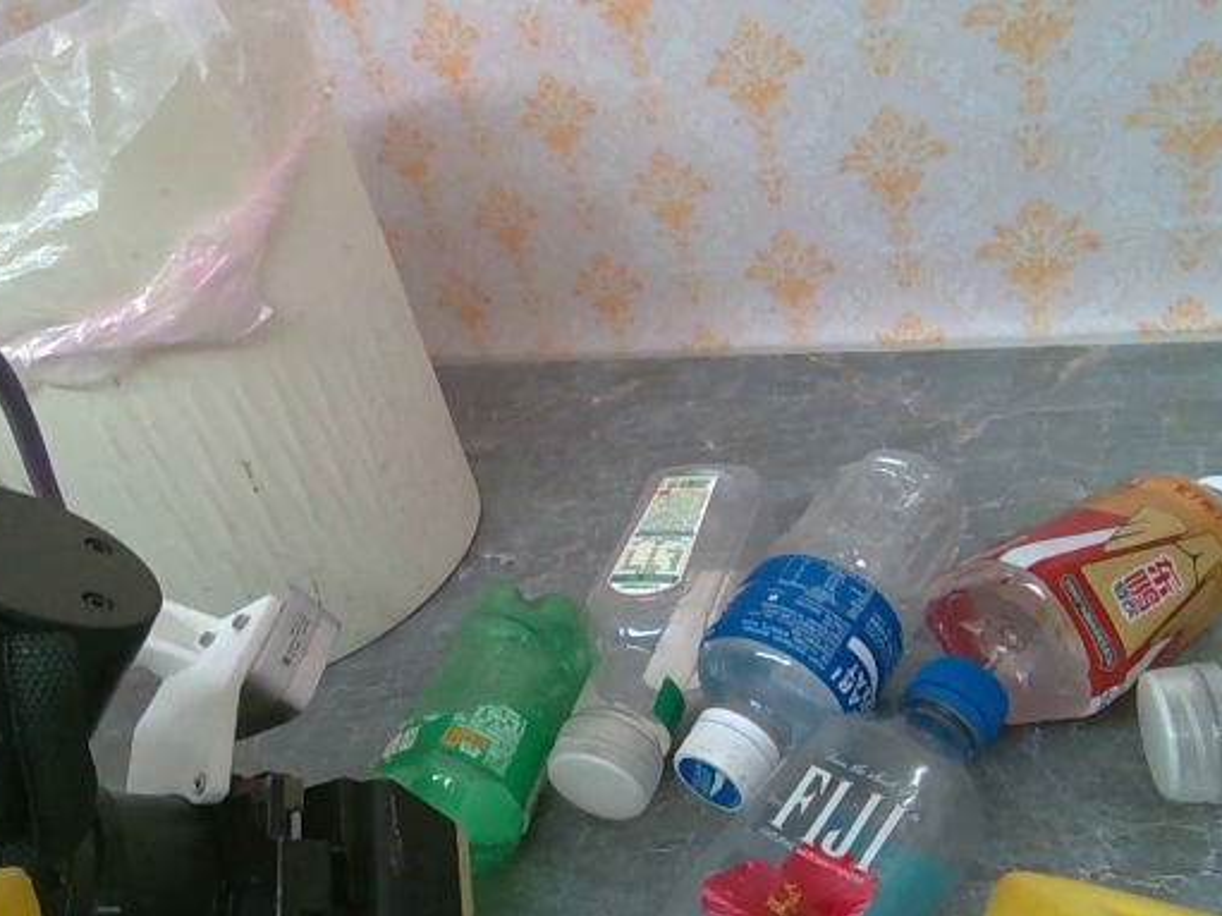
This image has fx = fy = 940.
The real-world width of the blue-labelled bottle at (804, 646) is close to 5.9cm.
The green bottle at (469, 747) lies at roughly 33.9cm from the camera.
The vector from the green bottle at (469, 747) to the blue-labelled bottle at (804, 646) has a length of 12.3cm.
